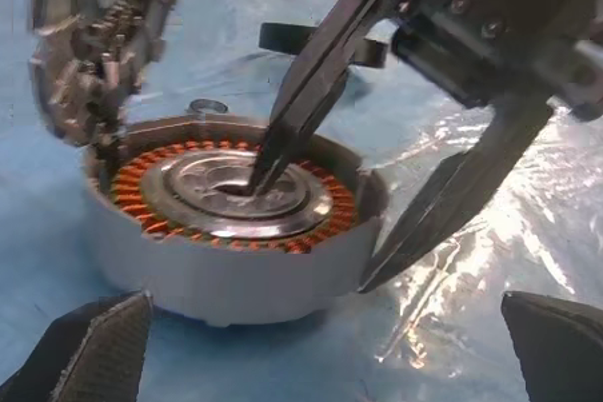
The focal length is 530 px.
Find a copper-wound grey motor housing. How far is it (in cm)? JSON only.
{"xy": [214, 285], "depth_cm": 12.8}
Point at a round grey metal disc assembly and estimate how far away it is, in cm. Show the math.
Position in the image: (194, 188)
Endpoints: (141, 190), (330, 198)
Size in the image = sqrt((330 - 141)^2 + (198 - 190)^2) = 189 px
Actual size: about 5.8 cm
Depth = focal length * actual size / size in the image = 530 * 5.8 / 189 = 16.3 cm
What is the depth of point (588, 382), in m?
0.08
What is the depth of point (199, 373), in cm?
13.6
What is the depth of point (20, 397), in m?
0.07
